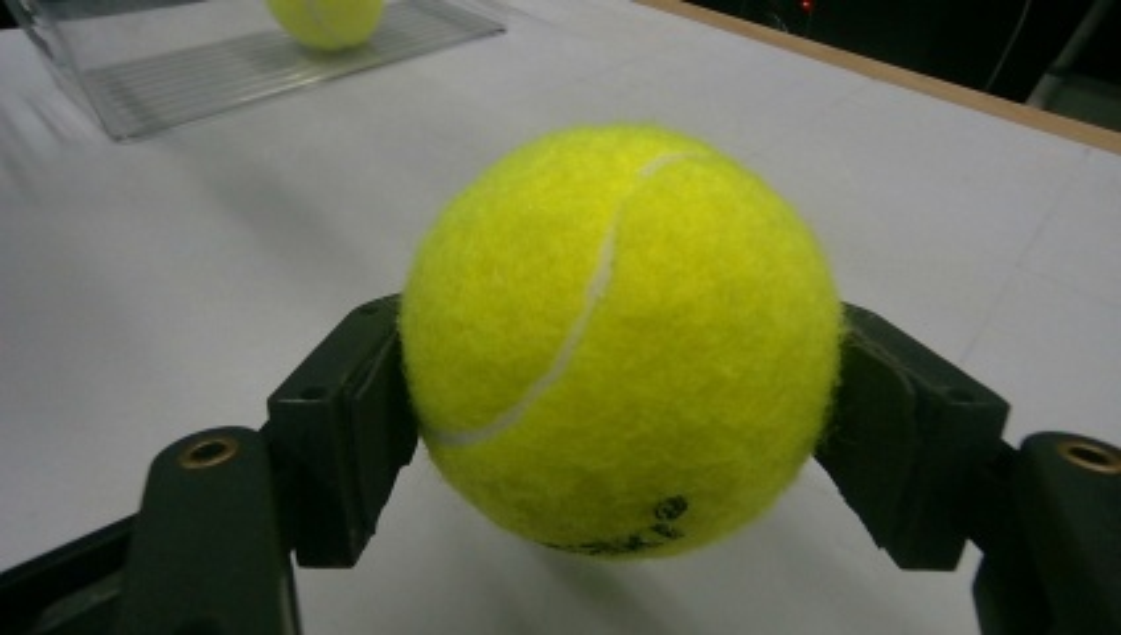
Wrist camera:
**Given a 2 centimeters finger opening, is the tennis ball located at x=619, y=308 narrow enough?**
no

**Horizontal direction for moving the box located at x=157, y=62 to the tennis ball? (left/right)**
right

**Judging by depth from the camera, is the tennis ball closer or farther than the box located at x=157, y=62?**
closer

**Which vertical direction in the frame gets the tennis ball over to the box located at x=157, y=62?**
up

